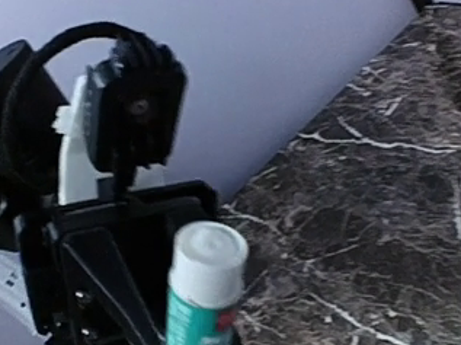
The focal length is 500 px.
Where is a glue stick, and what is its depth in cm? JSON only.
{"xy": [210, 252], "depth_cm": 14.8}
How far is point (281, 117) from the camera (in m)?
0.81
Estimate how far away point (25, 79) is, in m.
0.23
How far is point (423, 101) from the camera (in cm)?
65.4
